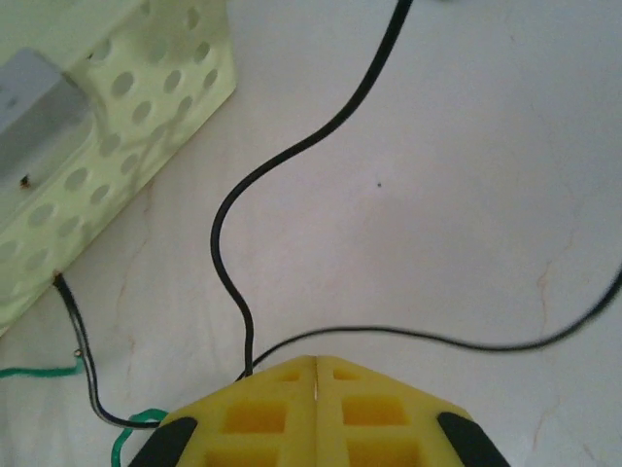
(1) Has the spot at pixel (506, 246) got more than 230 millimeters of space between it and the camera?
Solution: No.
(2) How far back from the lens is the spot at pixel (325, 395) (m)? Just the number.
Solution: 0.07
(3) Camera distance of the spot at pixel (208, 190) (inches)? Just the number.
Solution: 6
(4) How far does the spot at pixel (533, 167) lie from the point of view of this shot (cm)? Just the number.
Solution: 16
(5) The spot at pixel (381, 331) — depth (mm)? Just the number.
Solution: 147
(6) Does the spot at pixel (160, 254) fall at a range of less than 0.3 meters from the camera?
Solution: Yes.
